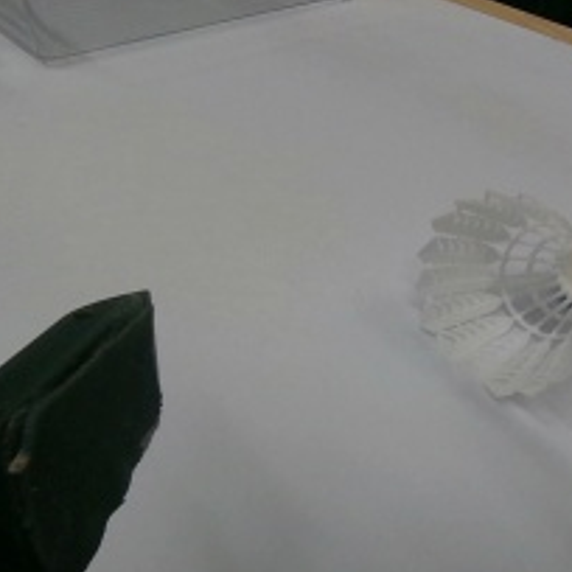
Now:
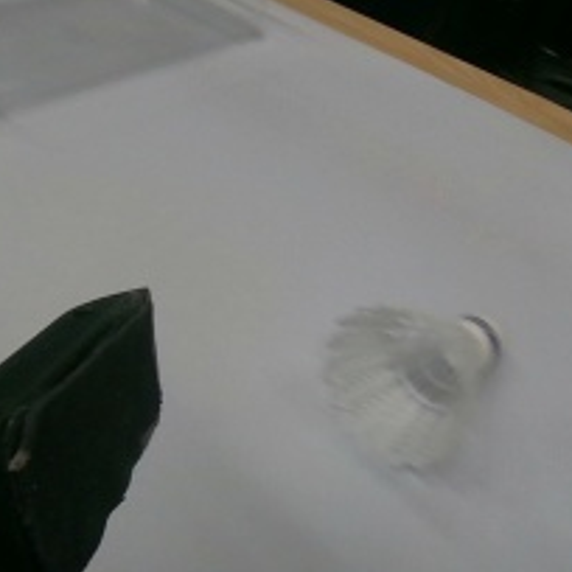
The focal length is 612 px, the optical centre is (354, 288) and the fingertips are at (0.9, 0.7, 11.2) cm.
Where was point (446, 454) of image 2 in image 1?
[562, 386]
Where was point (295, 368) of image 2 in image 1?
[383, 291]
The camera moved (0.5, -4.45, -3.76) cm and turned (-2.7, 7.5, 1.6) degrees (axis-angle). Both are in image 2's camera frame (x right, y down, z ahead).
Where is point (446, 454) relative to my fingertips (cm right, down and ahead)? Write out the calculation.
In image 1: (562, 386)
Lens distortion: small
Without the rotation = (562, 386) rotated by (2.7, -7.5, -1.6) degrees = (477, 349)
Parallax in y = 349 - 454 = -105 px
Pixels from centre = 349 - 288 = 61 px
Depth = (focal length * move down - pixels from centre * move ahead) / parallax = (612 * (-4.45) - 61 * (-3.76)) / (-105) = (-2723.4 - (-229.36)) / (-105) = -2494.04 / (-105) = 23.8 cm
Right of the camera = (x - centre x) * depth / focal length = (446 - 354) * 23.8 / 612 = 3.6 cm
Down from the camera = (y - centre y) * depth / focal length = (454 - 288) * 23.8 / 612 = 6.5 cm
From the fingertips = (right, down, depth) - fingertips = (3.6, 6.5, 23.8) - (0.9, 0.7, 11.2) = (2.7, 5.8, 12.6) cm
Between the fingers? no
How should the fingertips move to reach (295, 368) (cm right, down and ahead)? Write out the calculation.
In image 1: (383, 291)
Lens distortion: small
Without the rotation = (383, 291) rotated by (2.7, -7.5, -1.6) degrees = (302, 262)
Parallax in y = 262 - 368 = -106 px
Pixels from centre = 262 - 288 = -26 px
Depth = (focal length * move down - pixels from centre * move ahead) / parallax = (612 * (-4.45) - (-26) * (-3.76)) / (-106) = (-2723.4 - 97.76) / (-106) = -2821.16 / (-106) = 26.6 cm
Right of the camera = (x - centre x) * depth / focal length = (295 - 354) * 26.6 / 612 = -2.6 cm
Down from the camera = (y - centre y) * depth / focal length = (368 - 288) * 26.6 / 612 = 3.5 cm
From the fingertips = (right, down, depth) - fingertips = (-2.6, 3.5, 26.6) - (0.9, 0.7, 11.2) = (-3.5, 2.8, 15.4) cm
Between the fingers? no
